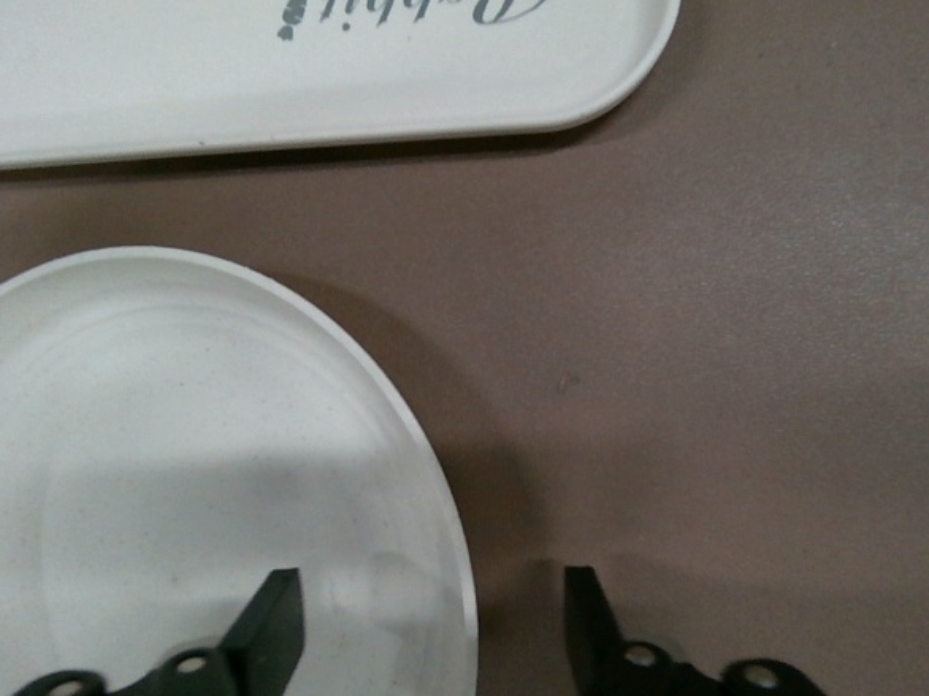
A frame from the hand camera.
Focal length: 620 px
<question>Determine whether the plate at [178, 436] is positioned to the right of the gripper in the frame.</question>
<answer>No.</answer>
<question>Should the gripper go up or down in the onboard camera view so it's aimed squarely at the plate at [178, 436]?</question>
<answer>Up.</answer>
